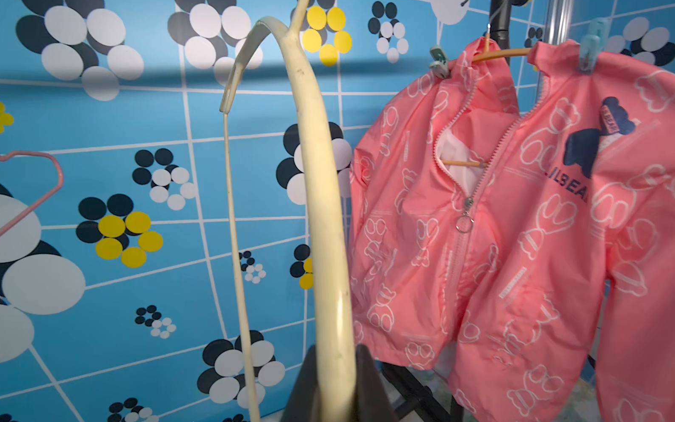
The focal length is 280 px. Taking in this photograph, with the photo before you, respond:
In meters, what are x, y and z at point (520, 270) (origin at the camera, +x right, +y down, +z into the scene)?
(0.201, 0.060, 0.320)

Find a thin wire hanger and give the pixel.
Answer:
[61,176]

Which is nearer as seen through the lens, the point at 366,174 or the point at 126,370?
the point at 366,174

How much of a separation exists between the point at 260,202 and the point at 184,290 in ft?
0.670

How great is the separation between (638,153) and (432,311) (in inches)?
10.14

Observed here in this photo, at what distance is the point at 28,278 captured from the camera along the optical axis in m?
0.423

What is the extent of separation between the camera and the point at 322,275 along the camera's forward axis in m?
0.084

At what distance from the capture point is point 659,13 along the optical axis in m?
0.480

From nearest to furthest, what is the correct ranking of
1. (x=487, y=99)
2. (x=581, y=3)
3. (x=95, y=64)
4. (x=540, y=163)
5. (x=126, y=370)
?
(x=540, y=163) < (x=487, y=99) < (x=95, y=64) < (x=126, y=370) < (x=581, y=3)

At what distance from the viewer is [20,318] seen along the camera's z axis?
435mm

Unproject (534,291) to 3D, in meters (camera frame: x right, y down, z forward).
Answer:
(0.220, 0.084, 0.326)

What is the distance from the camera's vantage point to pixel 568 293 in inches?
12.26

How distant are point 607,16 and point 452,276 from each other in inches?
23.40

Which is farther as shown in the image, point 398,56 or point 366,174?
point 398,56

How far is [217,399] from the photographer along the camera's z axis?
607 millimetres

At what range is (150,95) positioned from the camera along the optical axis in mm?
411

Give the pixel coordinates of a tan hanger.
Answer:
(499,53)

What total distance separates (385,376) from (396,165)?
0.499 meters

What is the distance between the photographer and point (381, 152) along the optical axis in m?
0.420
